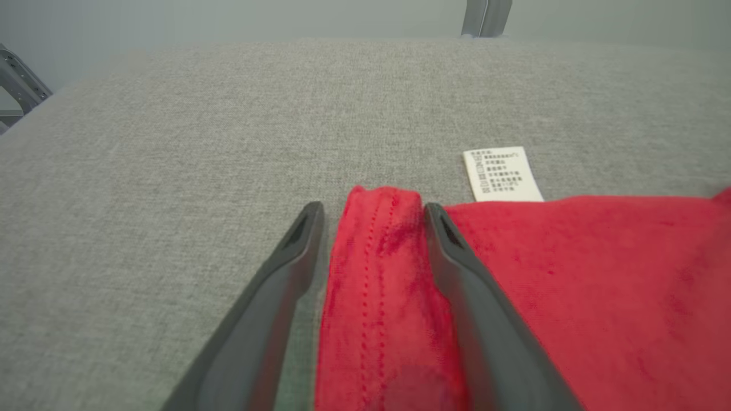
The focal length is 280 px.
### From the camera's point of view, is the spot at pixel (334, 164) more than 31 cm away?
Nope.

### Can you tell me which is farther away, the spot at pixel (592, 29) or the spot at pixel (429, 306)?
The spot at pixel (592, 29).

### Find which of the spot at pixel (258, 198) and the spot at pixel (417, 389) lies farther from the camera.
The spot at pixel (258, 198).

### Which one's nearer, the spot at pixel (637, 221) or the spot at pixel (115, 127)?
The spot at pixel (637, 221).

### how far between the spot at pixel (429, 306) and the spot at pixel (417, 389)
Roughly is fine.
2 cm.

